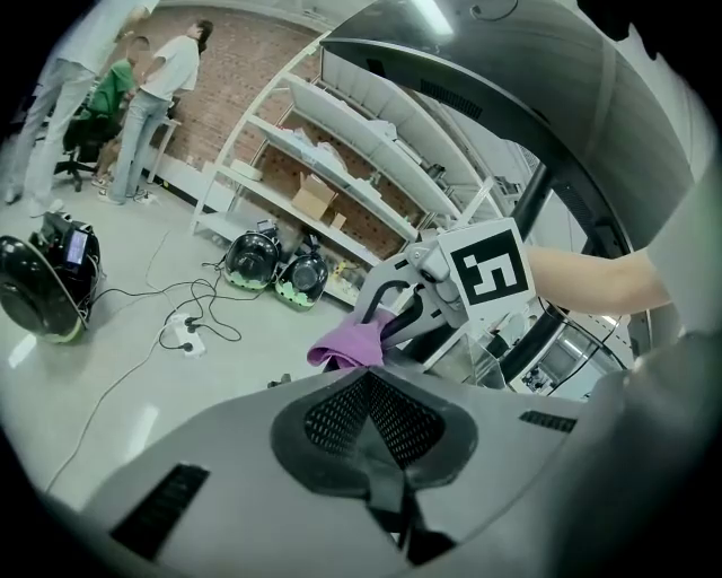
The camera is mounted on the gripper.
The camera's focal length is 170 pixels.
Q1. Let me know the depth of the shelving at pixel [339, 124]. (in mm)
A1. 1219 millimetres

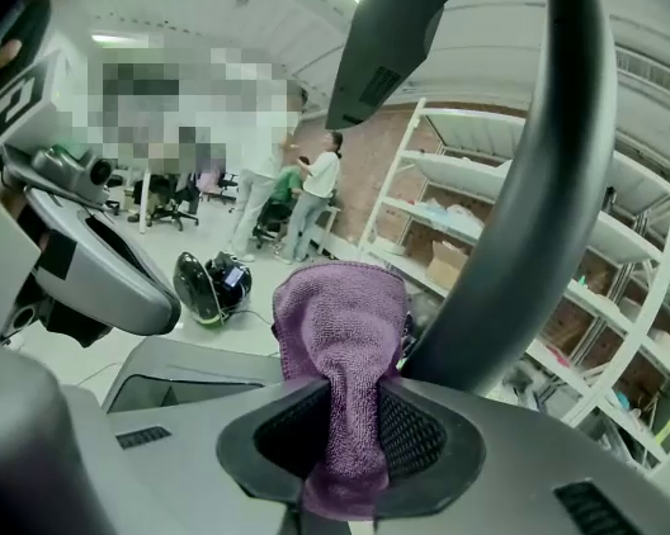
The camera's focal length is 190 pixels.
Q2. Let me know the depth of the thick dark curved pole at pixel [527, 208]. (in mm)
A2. 57 millimetres

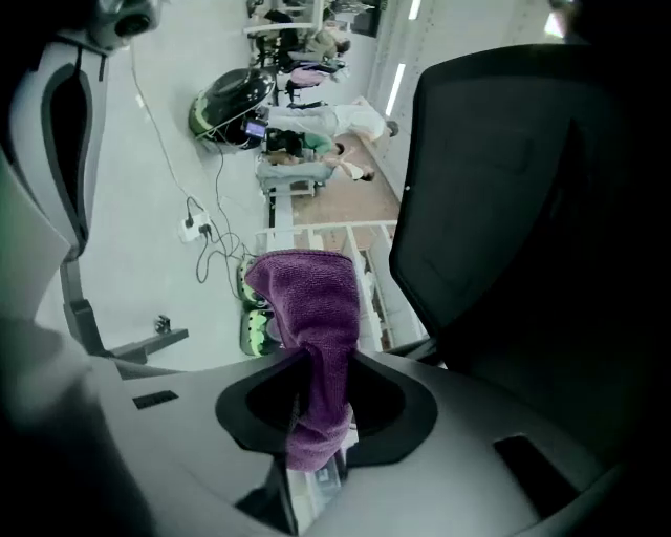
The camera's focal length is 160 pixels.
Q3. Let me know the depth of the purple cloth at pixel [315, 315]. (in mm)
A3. 96 millimetres

